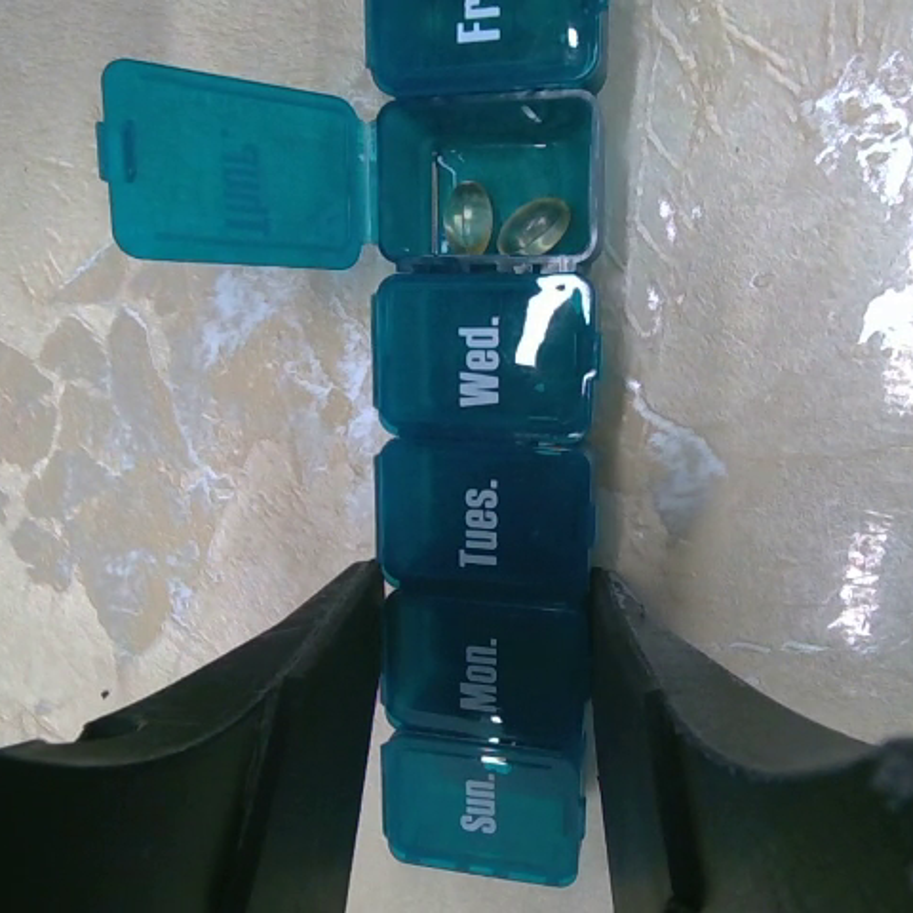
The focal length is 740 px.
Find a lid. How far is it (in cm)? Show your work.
Position in the image: (225, 170)
Opposite edges: (100, 157), (369, 172)
Size in the image = sqrt((369 - 100)**2 + (172 - 157)**2) = 269 px
Real size ~ 4.1 cm
Depth = focal length * real size / size in the image = 740 * 4.1 / 269 = 11.3 cm
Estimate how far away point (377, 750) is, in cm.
17.0
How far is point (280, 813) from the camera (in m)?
0.083
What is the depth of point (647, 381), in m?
0.144
